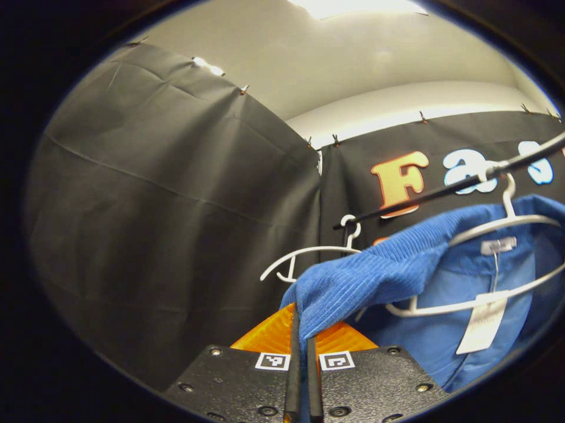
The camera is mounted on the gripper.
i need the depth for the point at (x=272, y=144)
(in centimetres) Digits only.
82.4
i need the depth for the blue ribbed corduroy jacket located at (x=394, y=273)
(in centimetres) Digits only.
10.1
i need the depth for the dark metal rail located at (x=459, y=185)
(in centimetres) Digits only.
18.0
